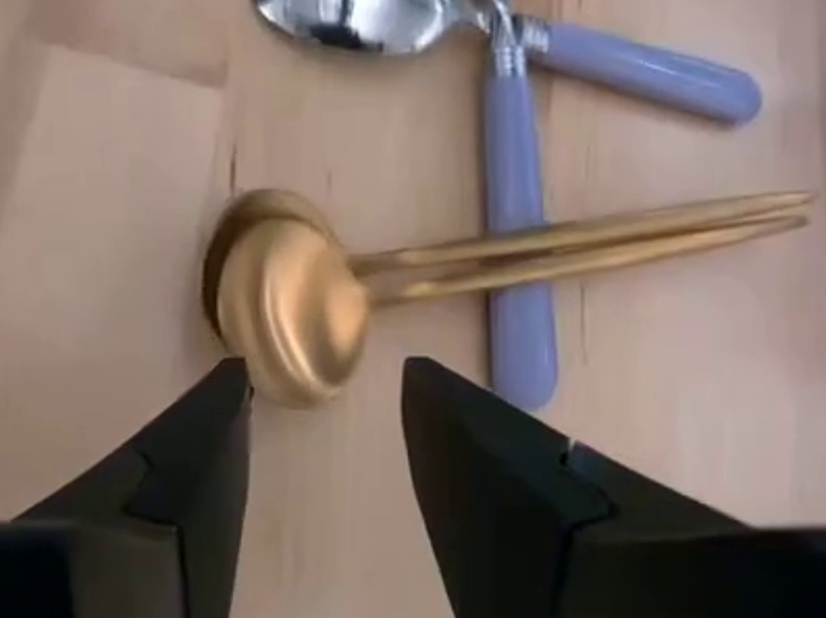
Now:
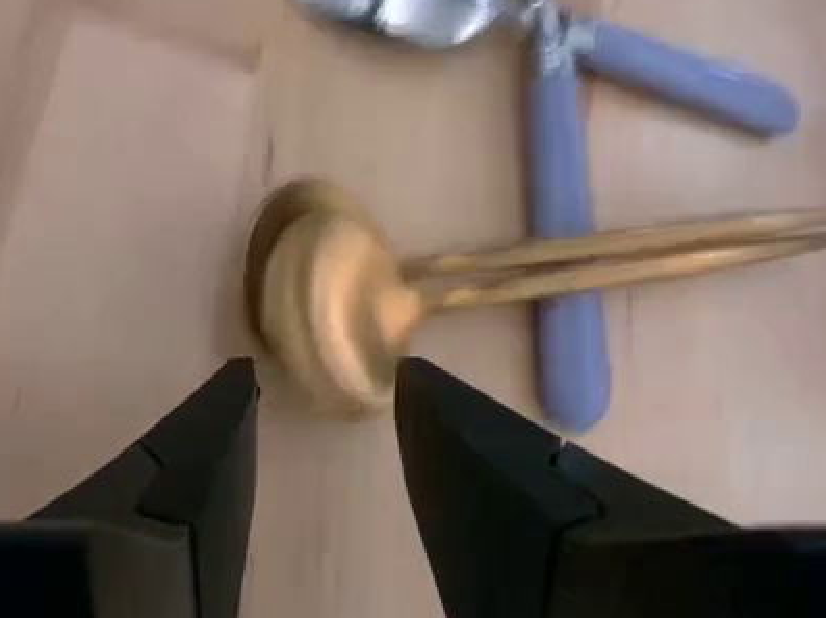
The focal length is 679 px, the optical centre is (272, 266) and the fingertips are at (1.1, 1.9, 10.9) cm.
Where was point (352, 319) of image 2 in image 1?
[301, 315]
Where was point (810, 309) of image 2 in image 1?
[767, 289]
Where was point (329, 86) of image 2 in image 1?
[293, 96]
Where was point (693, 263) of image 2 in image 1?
[649, 250]
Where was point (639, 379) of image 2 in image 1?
[591, 362]
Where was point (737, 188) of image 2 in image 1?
[698, 174]
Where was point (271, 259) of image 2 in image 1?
[226, 262]
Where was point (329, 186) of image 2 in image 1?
[285, 193]
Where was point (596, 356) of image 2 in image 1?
[547, 341]
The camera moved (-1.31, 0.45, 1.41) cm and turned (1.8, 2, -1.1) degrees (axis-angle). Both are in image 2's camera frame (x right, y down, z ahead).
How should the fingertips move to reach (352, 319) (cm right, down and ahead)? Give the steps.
Same point in image 1: (301, 315)
Lens distortion: small
With the camera's turn undone = (301, 315) rotated by (-1.8, -2, 1.1) degrees = (276, 337)
Parallax in x = 276 - 352 = -76 px
Pixels from centre = 276 - 272 = 4 px
Depth = (focal length * move right - pixels from centre * move ahead) / parallax = (679 * (-1.31) - 4 * 1.41) / (-76) = (-889.49 - 5.64) / (-76) = -895.13 / (-76) = 11.8 cm
Right of the camera = (x - centre x) * depth / focal length = (352 - 272) * 11.8 / 679 = 1.4 cm
Down from the camera = (y - centre y) * depth / focal length = (319 - 266) * 11.8 / 679 = 0.9 cm
Offset = (right, down, depth) - fingertips = (1.4, 0.9, 11.8) - (1.1, 1.9, 10.9) = (0.3, -1.0, 0.9) cm
Between the fingers? maybe
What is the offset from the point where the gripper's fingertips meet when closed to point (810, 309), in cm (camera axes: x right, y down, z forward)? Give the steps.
Same point in image 1: (767, 289)
Lens distortion: small
With the camera's turn undone = (767, 289) rotated by (-1.8, -2, 1.1) degrees = (732, 319)
Parallax in x = 732 - 810 = -78 px
Pixels from centre = 732 - 272 = 460 px
Depth = (focal length * move right - pixels from centre * move ahead) / parallax = (679 * (-1.31) - 460 * 1.41) / (-78) = (-889.49 - 648.6) / (-78) = -1538.09 / (-78) = 19.7 cm
Right of the camera ~ 15.8 cm
Down from the camera ~ 1.3 cm
Offset = (right, down, depth) - fingertips = (15.8, 1.3, 19.7) - (1.1, 1.9, 10.9) = (14.7, -0.6, 8.8) cm
Between the fingers? no
